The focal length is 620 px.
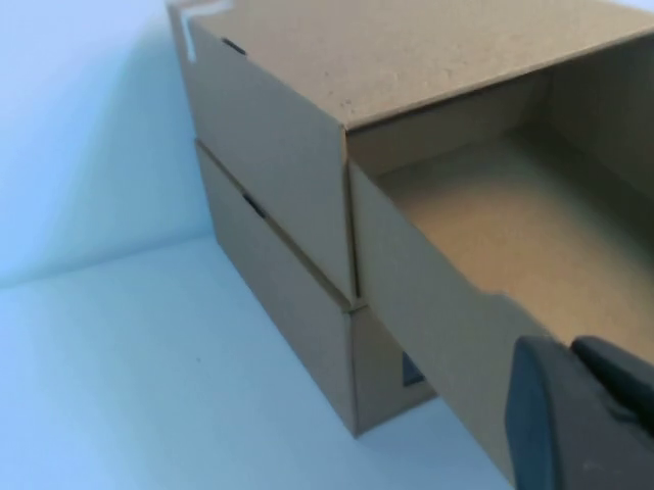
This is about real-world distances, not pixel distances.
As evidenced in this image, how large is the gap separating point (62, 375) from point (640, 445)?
587 mm

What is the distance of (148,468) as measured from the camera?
49.4 cm

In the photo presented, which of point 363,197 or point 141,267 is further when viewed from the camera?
point 141,267

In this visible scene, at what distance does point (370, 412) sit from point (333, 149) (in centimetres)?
23.4

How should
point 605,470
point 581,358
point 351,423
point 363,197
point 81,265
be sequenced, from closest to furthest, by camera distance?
point 605,470 → point 581,358 → point 363,197 → point 351,423 → point 81,265

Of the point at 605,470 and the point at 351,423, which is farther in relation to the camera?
the point at 351,423

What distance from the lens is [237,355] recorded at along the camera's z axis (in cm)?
58.5

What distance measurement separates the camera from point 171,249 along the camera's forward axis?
0.730 metres

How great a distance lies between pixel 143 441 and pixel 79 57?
352mm

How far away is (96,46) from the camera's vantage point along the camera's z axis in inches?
22.84

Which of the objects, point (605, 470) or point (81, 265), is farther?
point (81, 265)

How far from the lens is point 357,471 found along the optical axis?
1.570 feet

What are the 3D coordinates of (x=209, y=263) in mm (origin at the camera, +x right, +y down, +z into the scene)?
(-135, 15, 702)

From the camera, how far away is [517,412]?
0.113 m

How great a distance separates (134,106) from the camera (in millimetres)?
623

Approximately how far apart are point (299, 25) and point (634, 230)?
11.35 inches

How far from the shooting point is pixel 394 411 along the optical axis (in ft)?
1.672

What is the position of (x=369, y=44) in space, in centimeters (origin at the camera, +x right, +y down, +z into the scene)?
(2.7, -14.0, 42.4)

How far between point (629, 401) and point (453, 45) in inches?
14.28

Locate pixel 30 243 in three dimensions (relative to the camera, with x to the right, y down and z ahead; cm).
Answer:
(-31.9, -0.8, 66.8)

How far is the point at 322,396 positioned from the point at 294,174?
213 mm

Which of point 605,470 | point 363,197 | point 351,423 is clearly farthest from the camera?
point 351,423

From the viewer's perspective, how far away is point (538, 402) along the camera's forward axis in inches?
3.81
